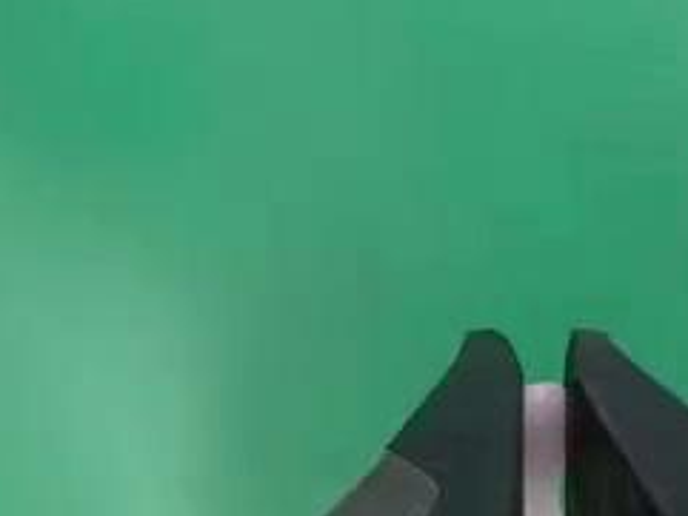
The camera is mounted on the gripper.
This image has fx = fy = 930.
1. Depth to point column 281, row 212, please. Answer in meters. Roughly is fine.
0.20
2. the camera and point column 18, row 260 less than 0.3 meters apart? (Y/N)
Y
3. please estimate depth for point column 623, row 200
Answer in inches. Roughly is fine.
7
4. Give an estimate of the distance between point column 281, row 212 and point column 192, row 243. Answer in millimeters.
19
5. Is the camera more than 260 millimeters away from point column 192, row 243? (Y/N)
N
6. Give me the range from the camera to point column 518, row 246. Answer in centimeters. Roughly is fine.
19
